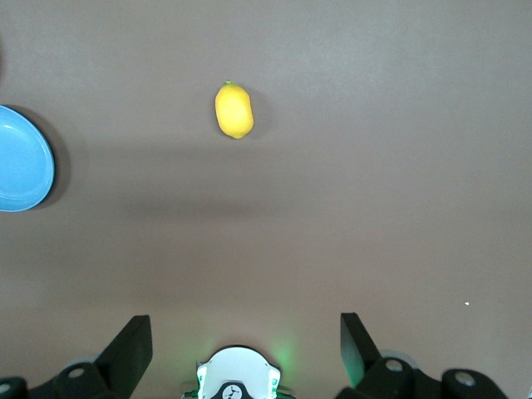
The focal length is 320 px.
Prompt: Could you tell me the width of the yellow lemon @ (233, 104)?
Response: approximately 0.054 m

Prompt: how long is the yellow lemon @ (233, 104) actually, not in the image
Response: approximately 0.092 m

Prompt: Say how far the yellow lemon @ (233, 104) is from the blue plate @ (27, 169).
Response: approximately 0.418 m

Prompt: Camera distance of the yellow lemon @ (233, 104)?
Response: approximately 0.493 m

